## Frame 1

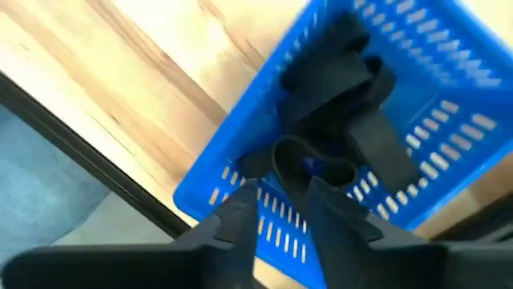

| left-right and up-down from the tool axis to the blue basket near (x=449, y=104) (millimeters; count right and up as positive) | (101, 24) |
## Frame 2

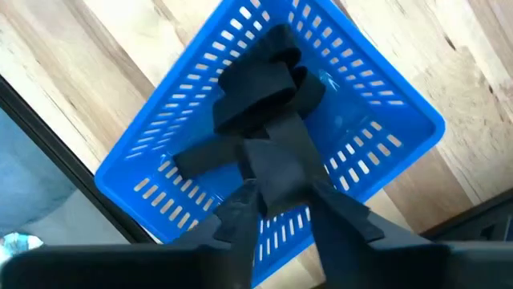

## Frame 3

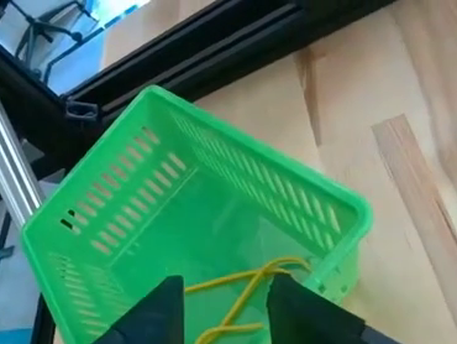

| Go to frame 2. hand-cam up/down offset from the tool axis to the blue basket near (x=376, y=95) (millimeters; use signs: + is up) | 31 |
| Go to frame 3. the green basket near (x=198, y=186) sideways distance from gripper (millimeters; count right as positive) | -7 |
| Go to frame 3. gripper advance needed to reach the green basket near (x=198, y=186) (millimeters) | 141 |
